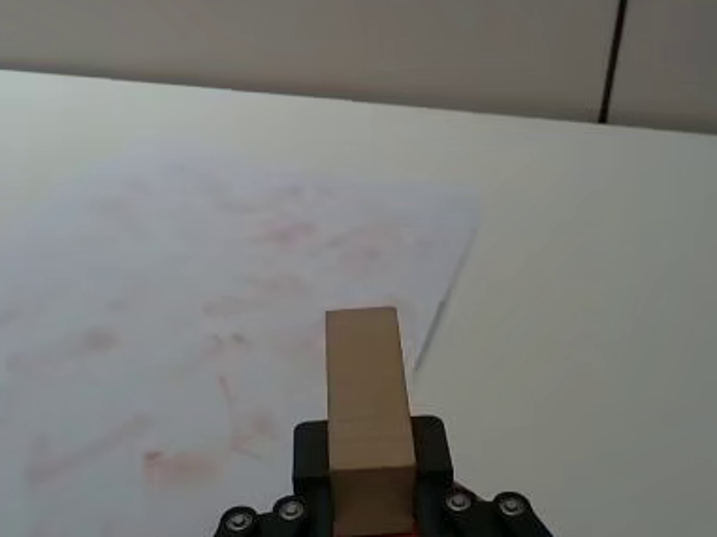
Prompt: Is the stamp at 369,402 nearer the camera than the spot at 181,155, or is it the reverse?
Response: The stamp at 369,402, by the look of it.

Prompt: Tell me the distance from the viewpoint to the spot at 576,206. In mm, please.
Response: About 360 mm.

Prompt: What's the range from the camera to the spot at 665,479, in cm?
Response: Approximately 24.4 cm.

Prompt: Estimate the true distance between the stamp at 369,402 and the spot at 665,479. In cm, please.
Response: Roughly 12.9 cm.

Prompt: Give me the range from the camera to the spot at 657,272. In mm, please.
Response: 323 mm or so.

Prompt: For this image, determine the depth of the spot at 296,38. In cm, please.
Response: I'd say 44.4 cm.

